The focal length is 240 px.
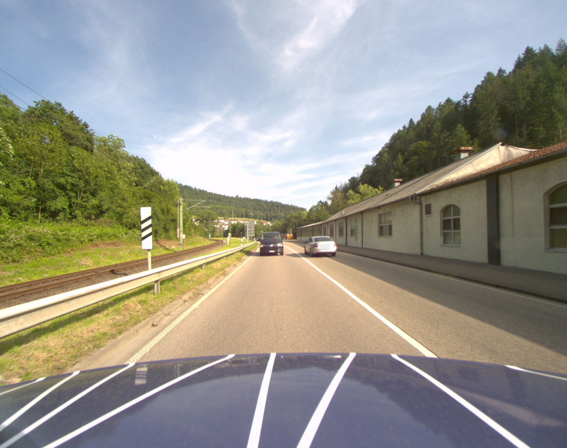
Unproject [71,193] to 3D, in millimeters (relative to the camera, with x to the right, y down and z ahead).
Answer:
(-30553, -4273, 32766)

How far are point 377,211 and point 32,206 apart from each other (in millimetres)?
39250

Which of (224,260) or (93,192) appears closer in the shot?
(224,260)

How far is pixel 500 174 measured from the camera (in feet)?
32.6

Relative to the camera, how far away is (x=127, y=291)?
450 cm

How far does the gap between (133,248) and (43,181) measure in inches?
601

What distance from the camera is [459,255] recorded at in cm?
1204

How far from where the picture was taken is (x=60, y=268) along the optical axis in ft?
49.7

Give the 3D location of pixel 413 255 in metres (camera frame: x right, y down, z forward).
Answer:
(8.09, 2.02, 14.96)

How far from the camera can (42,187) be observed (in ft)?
105

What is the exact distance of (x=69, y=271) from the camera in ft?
48.7

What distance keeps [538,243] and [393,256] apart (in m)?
6.61

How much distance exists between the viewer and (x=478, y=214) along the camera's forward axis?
11.0m

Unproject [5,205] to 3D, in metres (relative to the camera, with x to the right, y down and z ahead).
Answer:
(-33.83, -2.23, 27.24)

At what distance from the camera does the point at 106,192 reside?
3465 cm

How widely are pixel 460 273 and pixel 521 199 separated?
3.70 metres

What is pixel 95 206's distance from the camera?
33.7m

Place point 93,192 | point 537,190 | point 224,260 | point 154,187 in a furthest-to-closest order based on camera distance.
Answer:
point 154,187 > point 93,192 > point 224,260 > point 537,190

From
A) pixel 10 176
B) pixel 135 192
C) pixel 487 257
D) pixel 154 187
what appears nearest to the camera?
pixel 487 257

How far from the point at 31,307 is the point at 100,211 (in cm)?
3870

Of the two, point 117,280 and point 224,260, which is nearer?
point 117,280

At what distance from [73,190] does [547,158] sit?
153 ft

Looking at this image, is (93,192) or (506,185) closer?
(506,185)
